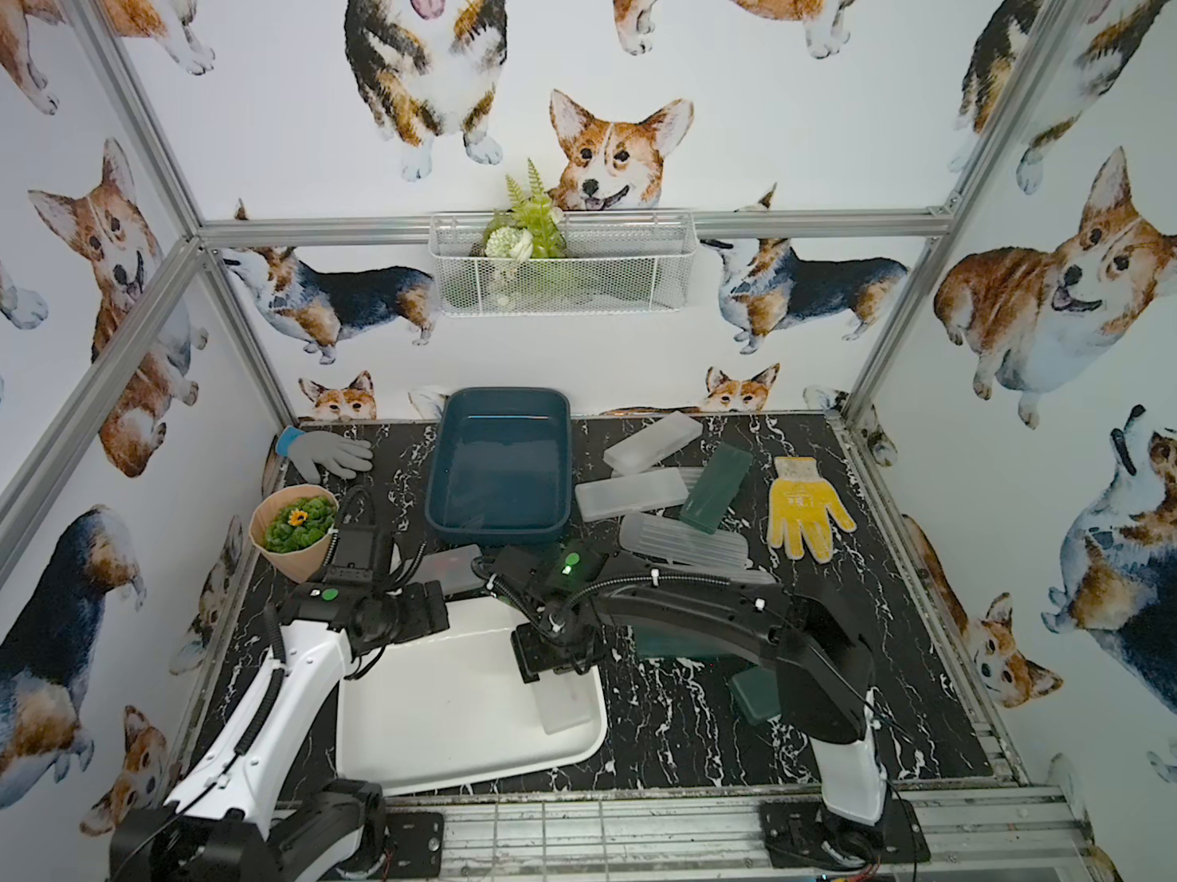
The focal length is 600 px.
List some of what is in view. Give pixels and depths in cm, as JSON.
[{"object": "beige pot with green plant", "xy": [284, 519], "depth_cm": 93.2}, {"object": "clear pencil case", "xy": [635, 450], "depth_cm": 113.9}, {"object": "teal plastic storage box", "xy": [500, 464], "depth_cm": 115.9}, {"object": "grey work glove", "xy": [313, 451], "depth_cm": 118.5}]
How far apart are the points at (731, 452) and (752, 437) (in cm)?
11.4
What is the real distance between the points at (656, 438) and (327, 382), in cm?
67.4
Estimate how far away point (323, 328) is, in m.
1.115
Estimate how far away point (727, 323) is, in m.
1.127
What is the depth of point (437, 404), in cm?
125.9
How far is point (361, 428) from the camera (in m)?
1.238
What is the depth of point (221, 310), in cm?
102.4
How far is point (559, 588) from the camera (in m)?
0.598
